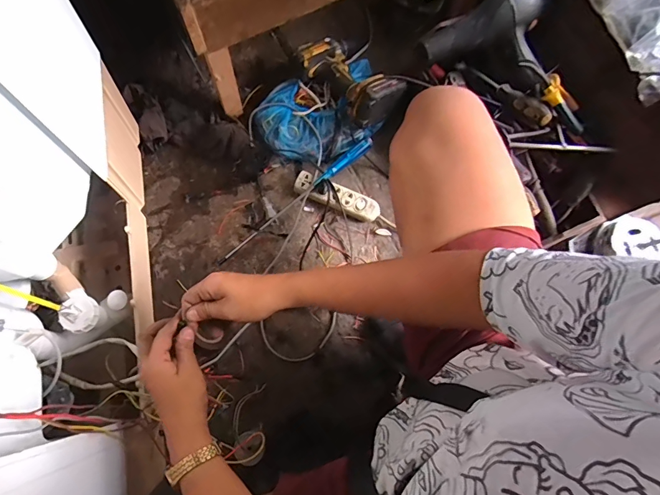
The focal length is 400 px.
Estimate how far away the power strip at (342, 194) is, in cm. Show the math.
Endpoints: (295, 179), (379, 215)
Physical size ≈ 19.1 cm
Apparent size = √((379 − 295)² + (215 − 179)²) = 91 px
Distance from the camera = focal length × physical size ÷ apparent size = 400 × 19.1 ÷ 91 = 84.0 cm
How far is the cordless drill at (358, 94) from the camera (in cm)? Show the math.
Endpoints: (297, 51), (395, 107)
Physical size ≈ 23.2 cm
Apparent size = √((395 − 297)² + (107 − 51)²) = 113 px
Distance from the camera = focal length × physical size ÷ apparent size = 400 × 23.2 ÷ 113 = 82.1 cm
